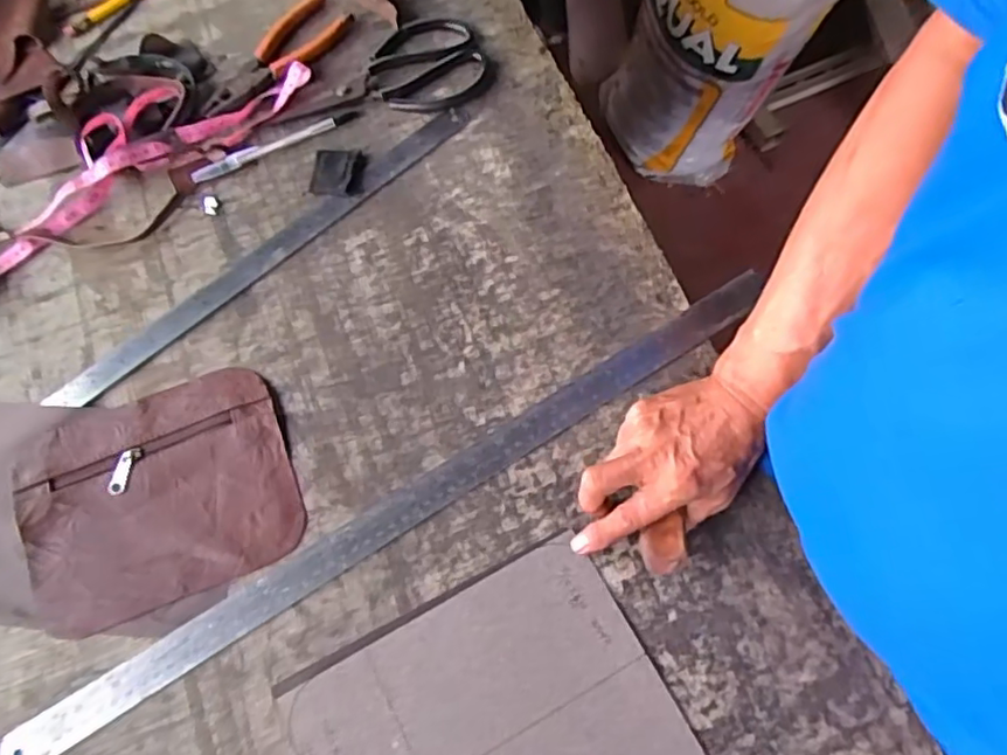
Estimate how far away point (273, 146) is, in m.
0.612
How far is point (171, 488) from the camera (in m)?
0.508
